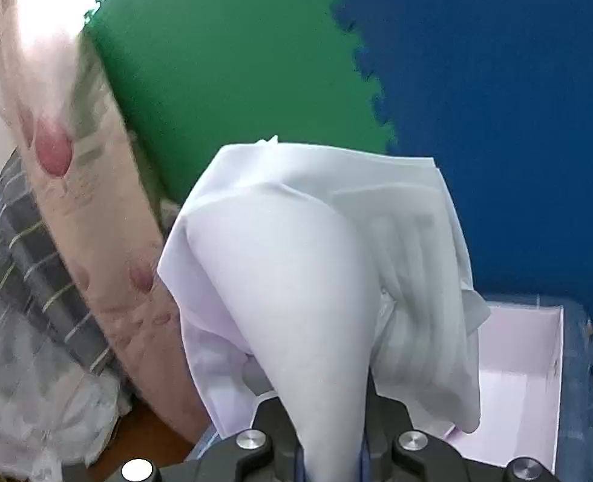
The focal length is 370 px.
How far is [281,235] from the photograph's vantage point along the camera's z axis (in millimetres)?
93

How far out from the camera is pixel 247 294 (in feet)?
0.302

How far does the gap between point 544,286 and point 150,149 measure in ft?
2.964

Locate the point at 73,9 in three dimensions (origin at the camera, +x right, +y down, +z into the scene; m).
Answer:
(-0.537, -0.552, 0.635)

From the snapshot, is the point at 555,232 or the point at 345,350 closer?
the point at 345,350

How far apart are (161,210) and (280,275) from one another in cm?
89.7

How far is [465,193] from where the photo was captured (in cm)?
50.4

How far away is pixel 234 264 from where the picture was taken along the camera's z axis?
9.4cm

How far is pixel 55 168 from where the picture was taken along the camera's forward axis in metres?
0.675

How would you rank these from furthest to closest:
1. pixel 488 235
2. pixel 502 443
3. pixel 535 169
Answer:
pixel 488 235 > pixel 535 169 > pixel 502 443

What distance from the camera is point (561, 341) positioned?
0.289m

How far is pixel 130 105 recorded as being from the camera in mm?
805

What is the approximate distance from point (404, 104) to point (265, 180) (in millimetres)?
446

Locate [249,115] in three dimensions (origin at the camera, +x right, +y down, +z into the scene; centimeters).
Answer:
(-8.7, -22.5, 64.2)

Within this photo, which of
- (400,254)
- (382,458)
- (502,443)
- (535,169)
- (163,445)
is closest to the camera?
(382,458)

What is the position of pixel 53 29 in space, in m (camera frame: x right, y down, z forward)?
(-0.565, -0.489, 0.615)

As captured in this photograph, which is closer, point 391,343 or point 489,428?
point 391,343

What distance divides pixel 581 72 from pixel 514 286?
36.0 cm

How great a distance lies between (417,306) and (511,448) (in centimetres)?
35.5

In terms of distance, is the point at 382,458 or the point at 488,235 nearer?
the point at 382,458

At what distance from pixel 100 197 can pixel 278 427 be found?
0.799 m

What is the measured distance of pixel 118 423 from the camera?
1.146 metres

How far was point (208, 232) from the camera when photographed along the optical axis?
3.86 inches
